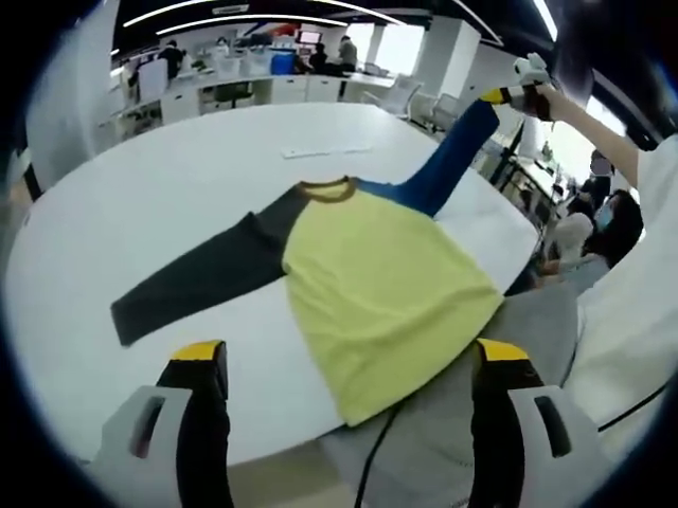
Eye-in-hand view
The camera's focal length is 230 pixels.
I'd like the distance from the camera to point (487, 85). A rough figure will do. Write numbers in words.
Three thousand sixty-eight millimetres
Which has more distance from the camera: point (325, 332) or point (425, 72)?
Point (425, 72)
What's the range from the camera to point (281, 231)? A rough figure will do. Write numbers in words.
Three hundred eighty millimetres
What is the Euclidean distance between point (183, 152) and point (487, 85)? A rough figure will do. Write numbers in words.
Five thousand three hundred thirty-three millimetres
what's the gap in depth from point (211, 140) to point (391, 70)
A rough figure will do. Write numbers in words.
Three thousand seven hundred eighty-four millimetres
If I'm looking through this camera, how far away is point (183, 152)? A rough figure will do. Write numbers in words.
Five hundred thirteen millimetres
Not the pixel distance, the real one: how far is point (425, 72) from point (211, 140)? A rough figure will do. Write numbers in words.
Four thousand five hundred fifty-six millimetres
